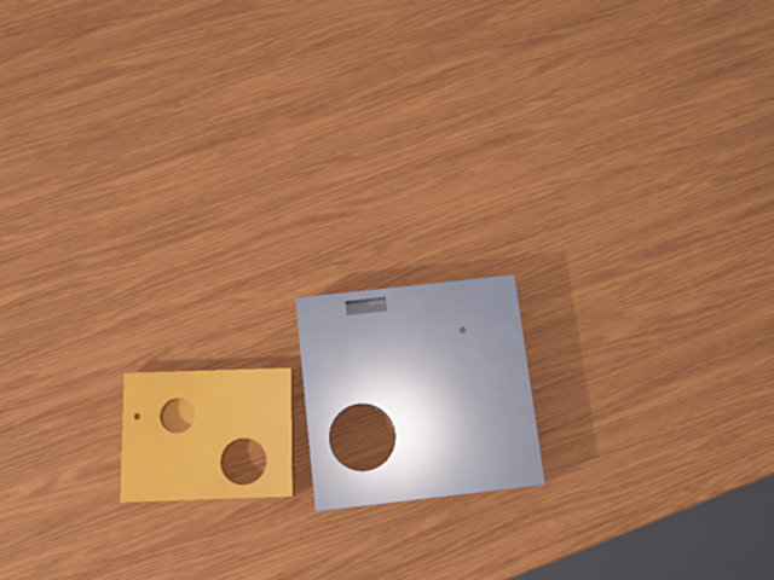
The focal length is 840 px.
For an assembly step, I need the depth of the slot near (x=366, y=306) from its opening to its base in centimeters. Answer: 1.4 cm
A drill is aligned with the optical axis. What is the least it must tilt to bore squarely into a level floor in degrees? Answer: 12°
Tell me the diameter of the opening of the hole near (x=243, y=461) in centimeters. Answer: 3.6 cm
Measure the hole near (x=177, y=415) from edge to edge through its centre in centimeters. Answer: 2.7 cm
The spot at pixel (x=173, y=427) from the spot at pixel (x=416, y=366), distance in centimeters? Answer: 19.7 cm
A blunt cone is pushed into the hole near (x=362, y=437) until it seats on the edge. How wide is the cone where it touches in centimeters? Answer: 5.1 cm
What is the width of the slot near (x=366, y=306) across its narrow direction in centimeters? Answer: 1.2 cm
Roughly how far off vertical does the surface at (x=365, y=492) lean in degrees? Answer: 90°
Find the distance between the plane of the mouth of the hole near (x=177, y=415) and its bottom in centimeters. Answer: 1.2 cm
